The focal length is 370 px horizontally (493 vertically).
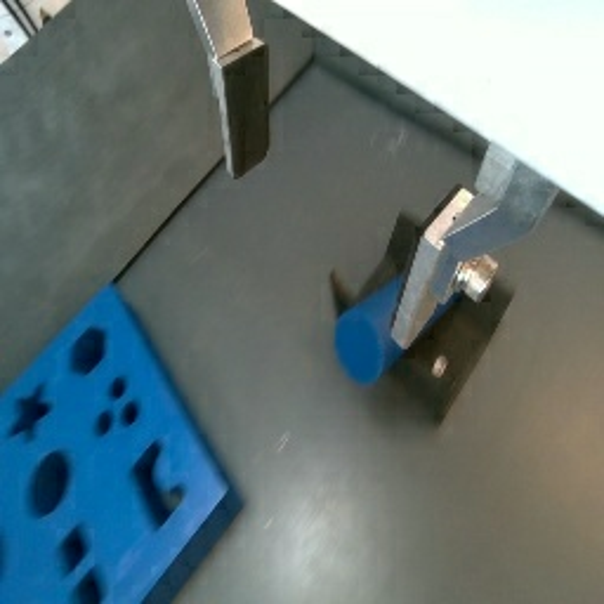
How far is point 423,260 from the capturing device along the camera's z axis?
0.351ft

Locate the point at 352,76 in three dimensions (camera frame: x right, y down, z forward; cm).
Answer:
(8.0, -23.7, 51.0)

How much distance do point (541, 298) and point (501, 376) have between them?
7.5 cm

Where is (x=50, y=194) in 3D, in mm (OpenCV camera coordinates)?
(-286, -97, 428)

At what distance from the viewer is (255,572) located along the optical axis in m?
0.314

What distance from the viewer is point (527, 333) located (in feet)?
1.116

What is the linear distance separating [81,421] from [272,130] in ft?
1.167

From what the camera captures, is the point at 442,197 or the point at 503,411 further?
the point at 442,197

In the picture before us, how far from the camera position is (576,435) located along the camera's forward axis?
302 mm

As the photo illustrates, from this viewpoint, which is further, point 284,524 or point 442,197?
point 442,197

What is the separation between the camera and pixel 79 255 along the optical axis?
446mm

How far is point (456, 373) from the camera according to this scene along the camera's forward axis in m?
0.333

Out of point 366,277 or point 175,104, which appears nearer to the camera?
point 366,277

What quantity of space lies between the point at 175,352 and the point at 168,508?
12.5cm

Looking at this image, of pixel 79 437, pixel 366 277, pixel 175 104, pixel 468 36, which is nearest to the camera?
pixel 468 36

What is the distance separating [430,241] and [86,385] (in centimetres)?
36.1

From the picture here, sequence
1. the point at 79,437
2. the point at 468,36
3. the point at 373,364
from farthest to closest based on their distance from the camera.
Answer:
the point at 79,437 > the point at 373,364 > the point at 468,36

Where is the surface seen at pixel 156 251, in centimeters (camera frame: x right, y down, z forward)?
(-17.8, -5.2, 47.5)

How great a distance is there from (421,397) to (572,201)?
0.229m

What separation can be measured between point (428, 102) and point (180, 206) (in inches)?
13.04

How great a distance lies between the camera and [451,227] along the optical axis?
0.101m

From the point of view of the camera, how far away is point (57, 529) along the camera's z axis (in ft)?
1.022

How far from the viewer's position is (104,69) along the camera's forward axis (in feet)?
1.441
